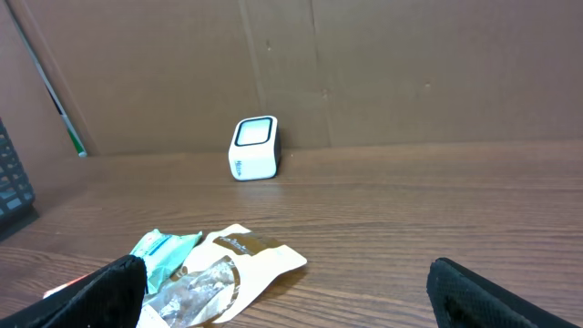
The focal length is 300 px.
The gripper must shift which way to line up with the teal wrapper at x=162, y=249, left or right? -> left
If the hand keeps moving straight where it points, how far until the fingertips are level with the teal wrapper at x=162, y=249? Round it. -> around 22 centimetres
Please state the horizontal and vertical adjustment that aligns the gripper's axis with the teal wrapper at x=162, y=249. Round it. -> left by 16 centimetres, down by 18 centimetres
